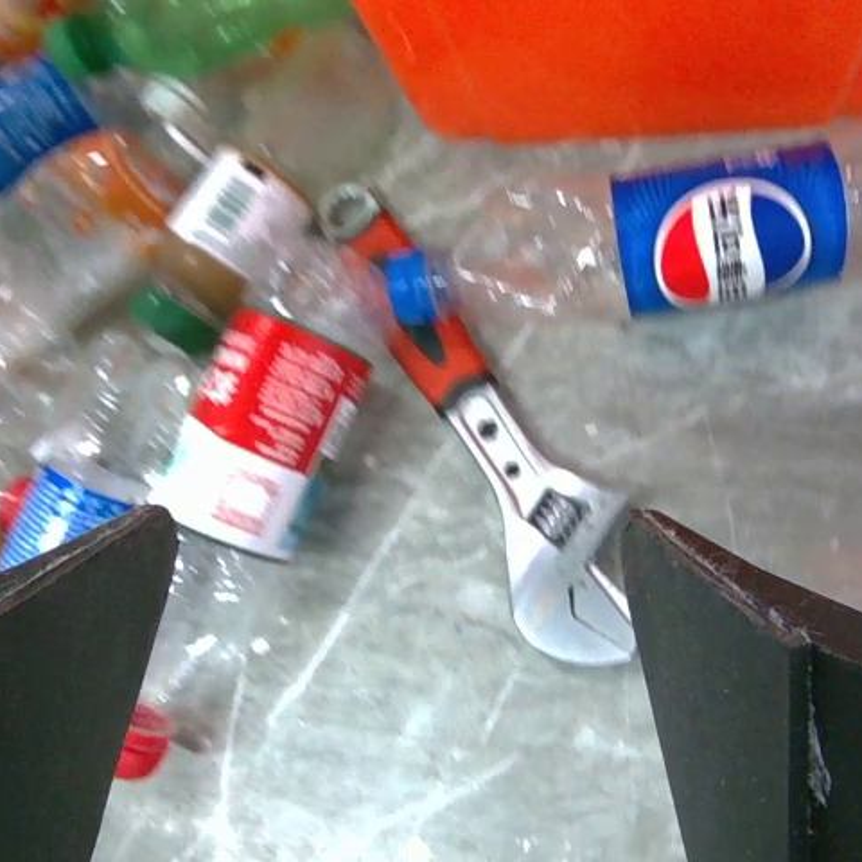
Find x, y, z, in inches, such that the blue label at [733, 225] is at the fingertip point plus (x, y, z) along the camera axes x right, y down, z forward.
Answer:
(4.5, -3.5, 4.9)
